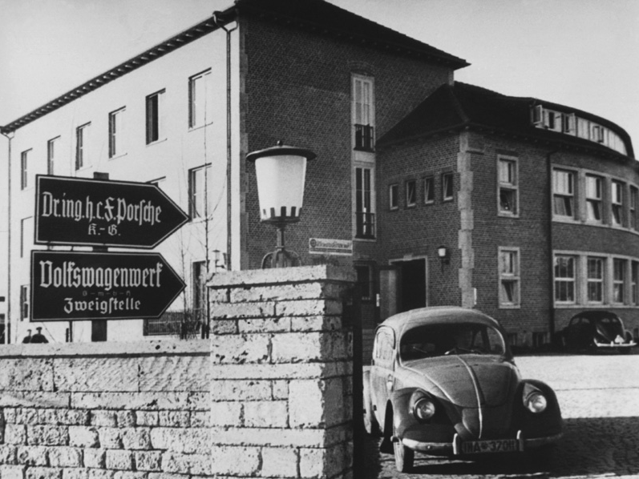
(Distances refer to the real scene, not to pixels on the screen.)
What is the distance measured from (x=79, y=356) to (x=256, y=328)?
1.83 m

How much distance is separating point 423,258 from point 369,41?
7283mm

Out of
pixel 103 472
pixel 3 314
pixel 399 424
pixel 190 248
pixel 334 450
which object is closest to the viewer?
pixel 334 450

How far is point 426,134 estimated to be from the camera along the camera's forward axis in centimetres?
2483

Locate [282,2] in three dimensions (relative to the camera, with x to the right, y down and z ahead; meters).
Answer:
(-1.13, -7.27, 24.52)

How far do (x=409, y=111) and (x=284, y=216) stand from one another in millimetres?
21979

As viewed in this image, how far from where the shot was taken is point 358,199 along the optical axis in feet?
86.2

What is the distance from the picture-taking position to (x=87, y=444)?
6.57 meters

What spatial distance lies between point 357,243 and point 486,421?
61.1 ft

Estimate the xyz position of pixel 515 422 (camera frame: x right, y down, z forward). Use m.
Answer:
(1.86, 1.75, 7.64)

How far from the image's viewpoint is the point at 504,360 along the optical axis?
8579 millimetres

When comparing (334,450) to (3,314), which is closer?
(334,450)

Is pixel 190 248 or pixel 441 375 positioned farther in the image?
pixel 190 248

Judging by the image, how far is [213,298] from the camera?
5.88m

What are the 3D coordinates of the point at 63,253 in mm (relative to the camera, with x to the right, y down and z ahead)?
(-2076, 114, 6511)

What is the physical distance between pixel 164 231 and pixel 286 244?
668 inches

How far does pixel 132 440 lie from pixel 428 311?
13.0ft

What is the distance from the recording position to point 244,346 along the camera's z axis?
572 cm

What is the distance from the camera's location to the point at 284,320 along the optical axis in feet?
18.4

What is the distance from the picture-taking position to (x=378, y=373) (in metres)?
9.27

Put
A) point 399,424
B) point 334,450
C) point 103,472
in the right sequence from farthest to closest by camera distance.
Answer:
1. point 399,424
2. point 103,472
3. point 334,450

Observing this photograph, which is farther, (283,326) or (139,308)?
(139,308)

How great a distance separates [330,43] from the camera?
2530 centimetres
